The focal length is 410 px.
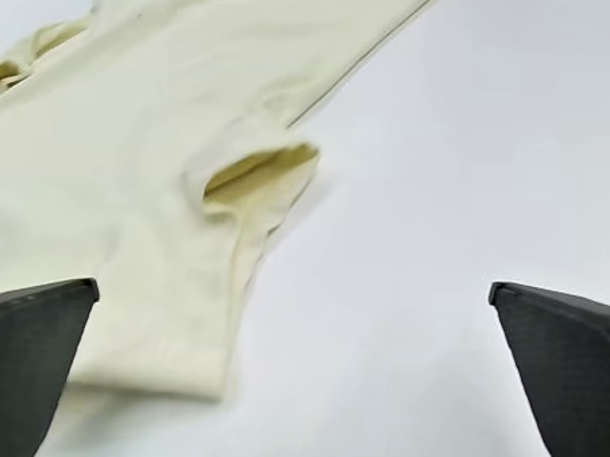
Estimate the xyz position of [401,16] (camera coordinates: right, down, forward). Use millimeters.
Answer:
(67, -147, 302)

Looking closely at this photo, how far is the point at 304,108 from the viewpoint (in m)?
0.243

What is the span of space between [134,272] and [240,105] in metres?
0.128

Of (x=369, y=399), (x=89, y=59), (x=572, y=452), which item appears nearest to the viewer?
(x=572, y=452)

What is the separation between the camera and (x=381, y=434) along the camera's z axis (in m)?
0.113

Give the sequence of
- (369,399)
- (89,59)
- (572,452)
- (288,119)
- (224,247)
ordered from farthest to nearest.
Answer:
(89,59)
(288,119)
(224,247)
(369,399)
(572,452)

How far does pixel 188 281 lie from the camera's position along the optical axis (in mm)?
158

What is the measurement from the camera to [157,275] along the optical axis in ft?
0.530

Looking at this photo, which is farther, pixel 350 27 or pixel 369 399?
pixel 350 27

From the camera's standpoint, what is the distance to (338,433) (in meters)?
0.115

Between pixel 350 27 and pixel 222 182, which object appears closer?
pixel 222 182

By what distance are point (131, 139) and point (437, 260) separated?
0.621ft

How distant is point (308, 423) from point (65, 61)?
366 millimetres

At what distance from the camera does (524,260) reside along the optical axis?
14.6 cm

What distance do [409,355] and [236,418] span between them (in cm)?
5.8

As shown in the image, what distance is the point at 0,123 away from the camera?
11.84 inches

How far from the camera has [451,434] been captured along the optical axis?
0.110 meters

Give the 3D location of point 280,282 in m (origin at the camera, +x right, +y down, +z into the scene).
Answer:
(-0.010, 0.021, 0.158)

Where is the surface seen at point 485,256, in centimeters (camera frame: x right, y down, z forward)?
(6.6, 1.1, 15.0)

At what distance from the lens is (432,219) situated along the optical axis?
168 mm

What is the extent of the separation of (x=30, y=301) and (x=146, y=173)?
5.91 inches

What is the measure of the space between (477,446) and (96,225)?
0.180 meters

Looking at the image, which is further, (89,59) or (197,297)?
(89,59)
